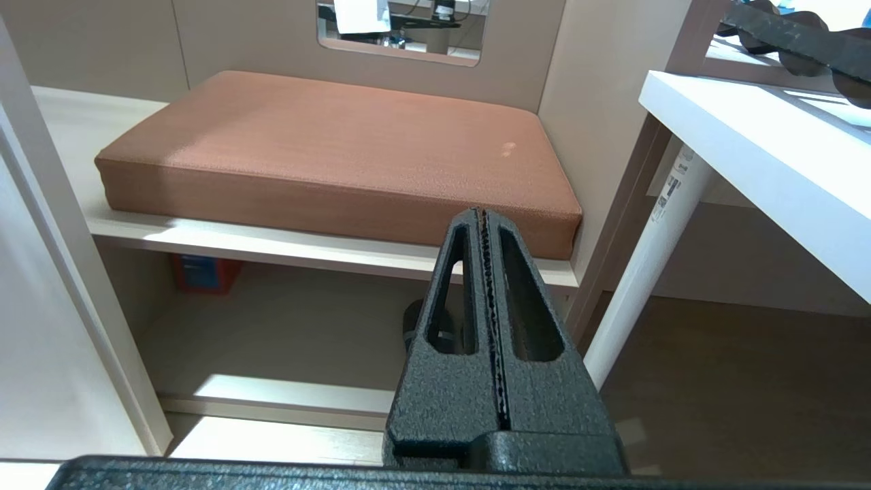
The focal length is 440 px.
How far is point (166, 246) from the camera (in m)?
0.608
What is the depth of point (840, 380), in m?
1.125
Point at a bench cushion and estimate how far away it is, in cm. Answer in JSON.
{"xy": [327, 142], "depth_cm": 69.6}
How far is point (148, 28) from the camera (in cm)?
90.3
